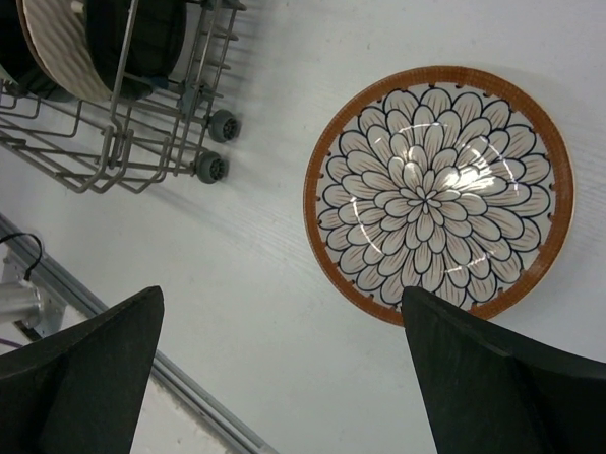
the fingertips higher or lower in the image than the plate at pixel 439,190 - Lower.
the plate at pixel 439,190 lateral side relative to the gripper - Right.
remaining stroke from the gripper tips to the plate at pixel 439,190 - 164 mm.
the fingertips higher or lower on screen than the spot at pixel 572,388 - Higher.
